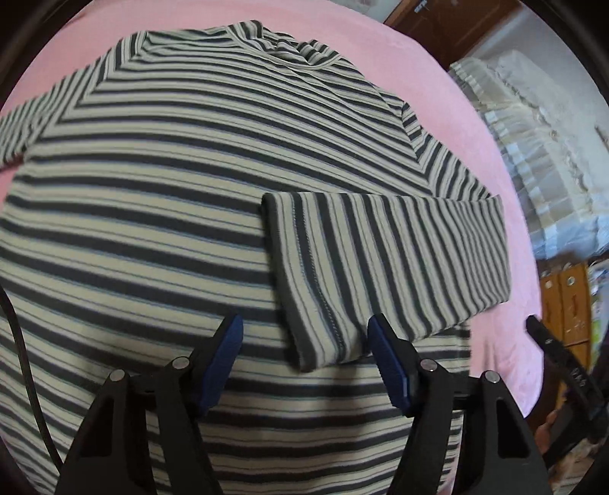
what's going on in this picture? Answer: a striped long-sleeved shirt is laid out on a pink surface with one sleeve folded across it, and dark gripper fingers are at the bottom of the view.
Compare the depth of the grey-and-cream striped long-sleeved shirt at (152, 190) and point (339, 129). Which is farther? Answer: I think point (339, 129).
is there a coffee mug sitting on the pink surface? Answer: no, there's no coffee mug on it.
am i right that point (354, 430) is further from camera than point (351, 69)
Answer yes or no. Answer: no
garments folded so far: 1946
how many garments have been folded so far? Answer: 1946 garments
